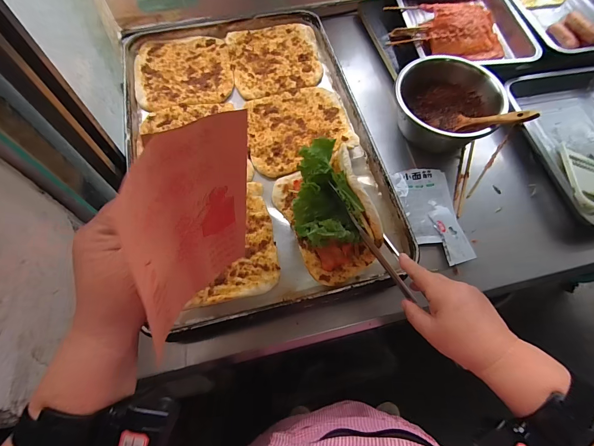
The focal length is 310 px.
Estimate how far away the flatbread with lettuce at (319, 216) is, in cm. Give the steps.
Edges: (302, 147), (365, 269)
Actual span: about 19.5 cm
Span in the image = sqrt((365 - 302)^2 + (269 - 147)^2) = 137 px
Depth = focal length * actual span / span in the image = 310 * 19.5 / 137 = 44.1 cm
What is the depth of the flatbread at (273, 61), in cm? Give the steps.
Edges: (232, 68), (317, 49)
Actual span: about 17.8 cm
Span in the image = sqrt((317 - 232)^2 + (68 - 49)^2) = 87 px
Depth = focal length * actual span / span in the image = 310 * 17.8 / 87 = 63.4 cm
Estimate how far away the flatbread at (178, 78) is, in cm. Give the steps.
Edges: (134, 74), (233, 74)
Actual span: about 19.6 cm
Span in the image = 233 - 134 = 99 px
Depth = focal length * actual span / span in the image = 310 * 19.6 / 99 = 61.4 cm
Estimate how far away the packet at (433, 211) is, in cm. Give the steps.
Edges: (415, 169), (453, 266)
Actual span: about 18.4 cm
Span in the image = sqrt((453 - 415)^2 + (266 - 169)^2) = 104 px
Depth = focal length * actual span / span in the image = 310 * 18.4 / 104 = 54.8 cm
